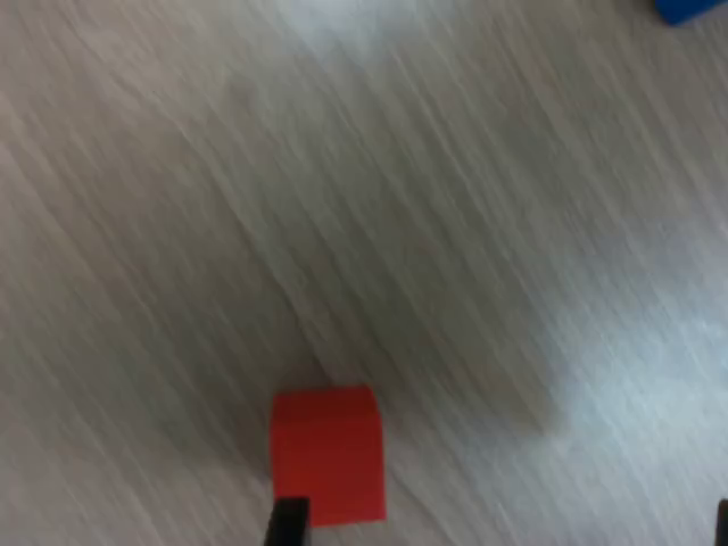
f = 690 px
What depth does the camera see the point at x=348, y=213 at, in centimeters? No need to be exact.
18

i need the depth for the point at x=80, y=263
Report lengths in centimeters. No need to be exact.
17

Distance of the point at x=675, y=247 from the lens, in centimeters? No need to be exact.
19

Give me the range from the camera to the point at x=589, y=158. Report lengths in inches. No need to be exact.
7

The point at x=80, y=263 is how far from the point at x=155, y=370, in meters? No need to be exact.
0.03

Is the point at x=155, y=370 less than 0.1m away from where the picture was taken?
no

